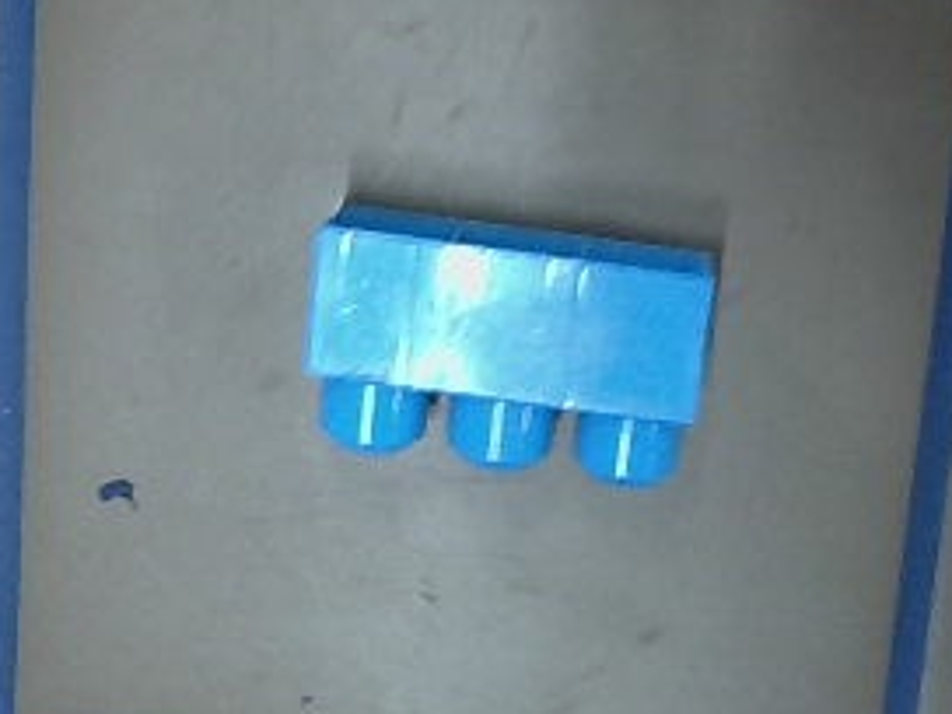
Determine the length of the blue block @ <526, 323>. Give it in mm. 94 millimeters
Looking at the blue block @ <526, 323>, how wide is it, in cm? 6.0 centimeters
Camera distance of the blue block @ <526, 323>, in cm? 39.0 centimeters
